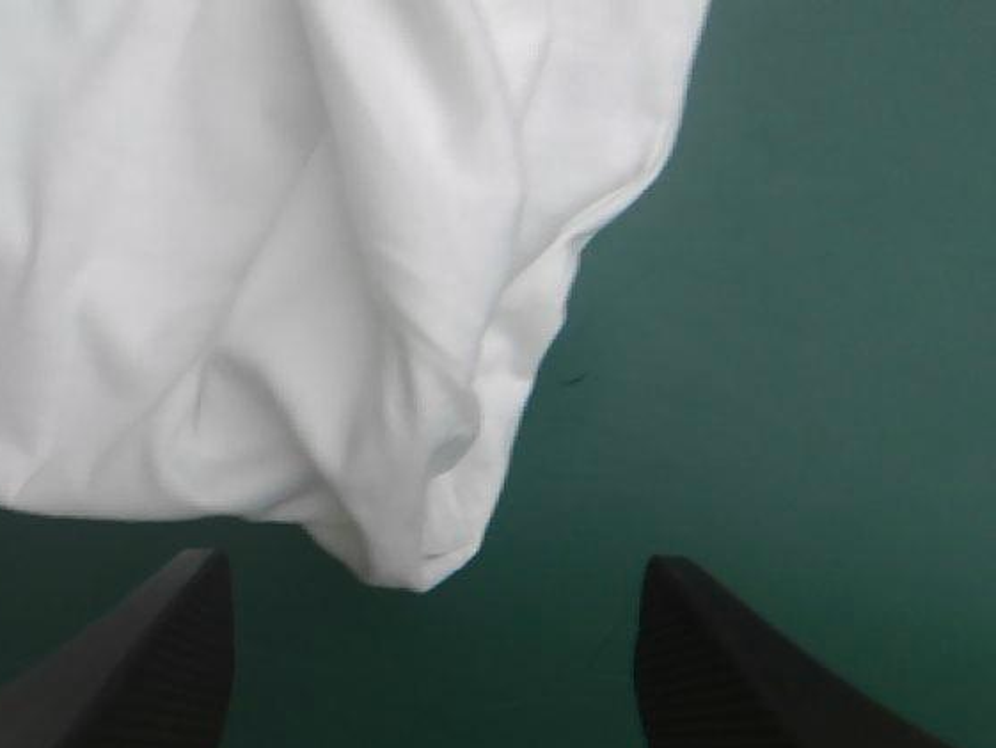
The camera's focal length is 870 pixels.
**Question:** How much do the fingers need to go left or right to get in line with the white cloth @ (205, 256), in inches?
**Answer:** Left: 2.2 inches

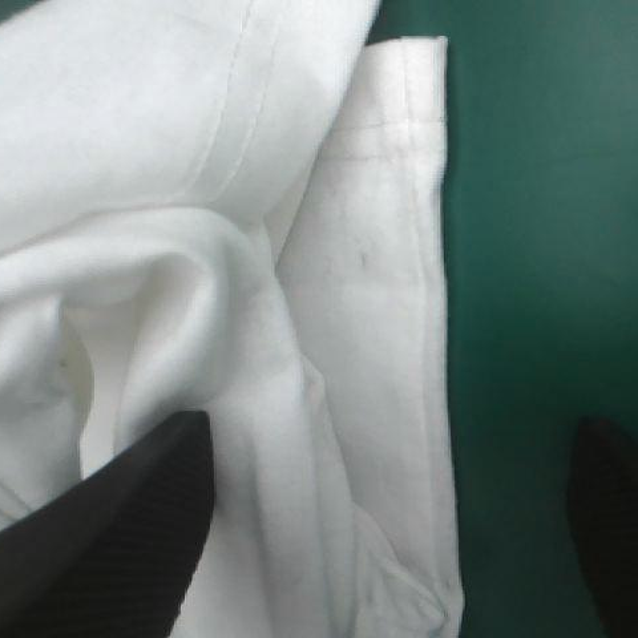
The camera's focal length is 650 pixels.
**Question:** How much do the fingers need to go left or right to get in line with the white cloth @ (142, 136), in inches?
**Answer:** Left: 1.6 inches

